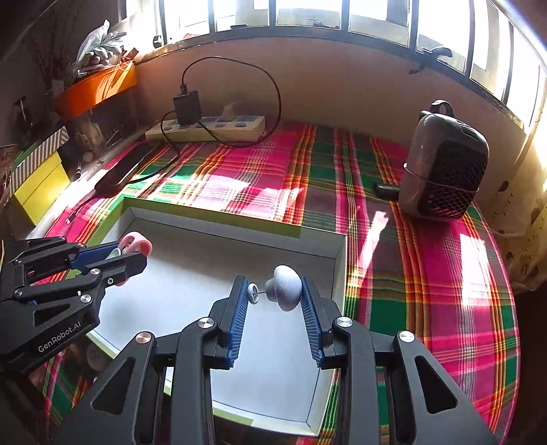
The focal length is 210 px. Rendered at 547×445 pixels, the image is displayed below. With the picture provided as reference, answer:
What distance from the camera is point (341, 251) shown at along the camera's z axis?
161 millimetres

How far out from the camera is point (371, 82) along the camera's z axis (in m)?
0.298

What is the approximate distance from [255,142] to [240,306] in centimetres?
30.8

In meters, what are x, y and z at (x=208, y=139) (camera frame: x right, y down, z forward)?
(-0.117, -0.166, 0.348)

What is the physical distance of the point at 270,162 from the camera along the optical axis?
0.296 meters

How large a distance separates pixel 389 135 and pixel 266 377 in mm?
468

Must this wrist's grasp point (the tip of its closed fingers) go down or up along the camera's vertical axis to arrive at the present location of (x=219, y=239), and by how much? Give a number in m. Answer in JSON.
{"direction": "up", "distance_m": 0.027}

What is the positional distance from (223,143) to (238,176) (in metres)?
0.111

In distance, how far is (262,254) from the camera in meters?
0.189

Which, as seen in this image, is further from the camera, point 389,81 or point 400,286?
point 389,81

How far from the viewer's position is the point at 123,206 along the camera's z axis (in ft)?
0.654

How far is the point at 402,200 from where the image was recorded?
21.8cm

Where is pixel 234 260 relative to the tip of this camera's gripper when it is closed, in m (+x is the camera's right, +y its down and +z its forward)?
(-0.035, -0.009, 0.056)

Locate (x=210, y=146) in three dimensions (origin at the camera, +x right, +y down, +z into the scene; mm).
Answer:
(-106, -146, 337)

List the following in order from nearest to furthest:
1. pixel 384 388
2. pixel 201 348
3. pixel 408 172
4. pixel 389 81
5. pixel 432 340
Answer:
pixel 201 348 < pixel 384 388 < pixel 432 340 < pixel 408 172 < pixel 389 81

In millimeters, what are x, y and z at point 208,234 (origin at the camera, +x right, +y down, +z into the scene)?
(-64, 5, 204)

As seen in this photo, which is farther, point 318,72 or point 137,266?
point 318,72

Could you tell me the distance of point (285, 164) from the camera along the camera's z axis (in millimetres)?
292

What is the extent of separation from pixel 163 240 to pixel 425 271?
0.907ft

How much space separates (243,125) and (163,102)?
11.72 inches

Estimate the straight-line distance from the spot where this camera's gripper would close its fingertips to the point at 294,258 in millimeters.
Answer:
61

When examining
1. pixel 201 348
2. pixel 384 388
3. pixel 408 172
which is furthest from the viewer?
pixel 408 172

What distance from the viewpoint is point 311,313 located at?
0.281 feet

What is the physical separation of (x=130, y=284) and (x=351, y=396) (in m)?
0.202

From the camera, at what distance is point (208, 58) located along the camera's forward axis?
1.099ft

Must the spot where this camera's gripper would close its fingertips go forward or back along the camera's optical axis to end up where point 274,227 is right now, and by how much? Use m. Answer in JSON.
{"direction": "forward", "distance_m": 0.045}

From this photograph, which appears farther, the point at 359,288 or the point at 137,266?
the point at 359,288
